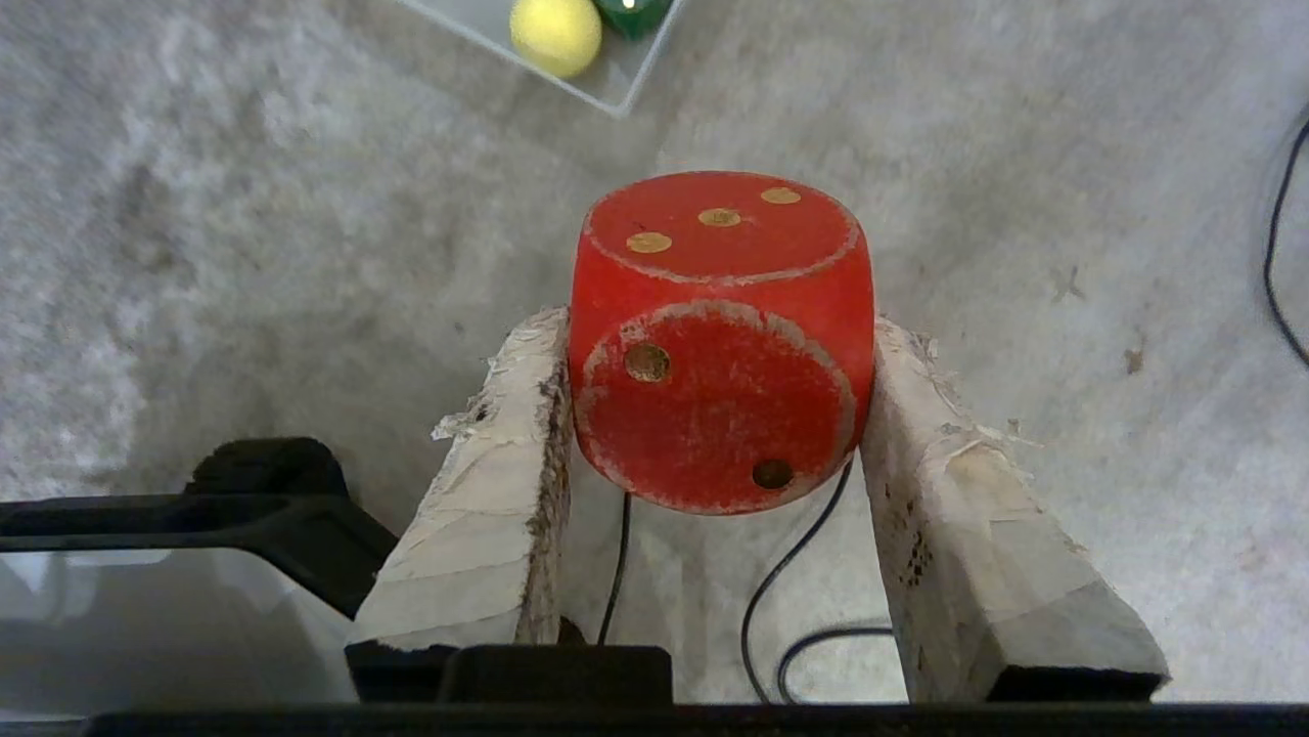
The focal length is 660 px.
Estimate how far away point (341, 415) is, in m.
0.559
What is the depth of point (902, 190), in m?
0.514
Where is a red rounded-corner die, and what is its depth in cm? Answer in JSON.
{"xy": [716, 446], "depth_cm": 11.2}
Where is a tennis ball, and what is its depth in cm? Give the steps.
Pixel: (547, 37)
Edge pixels: (512, 39), (599, 39)
Size in the image = 599 − 512 = 87 px
Actual size ≈ 6.1 cm
Depth = focal length × actual size / size in the image = 660 × 6.1 / 87 = 46.3 cm
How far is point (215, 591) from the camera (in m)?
0.312
